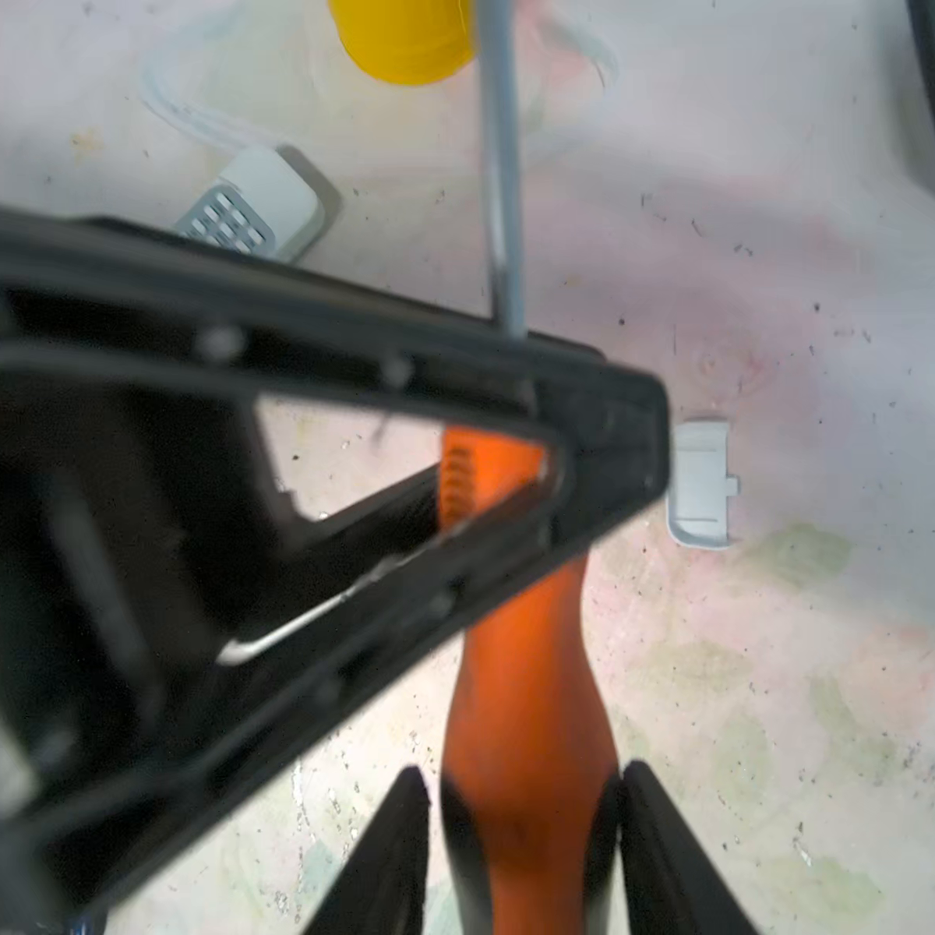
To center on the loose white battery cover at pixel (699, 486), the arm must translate right.
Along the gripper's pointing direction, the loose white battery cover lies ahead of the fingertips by seventeen centimetres.
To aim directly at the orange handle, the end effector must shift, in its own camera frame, up.
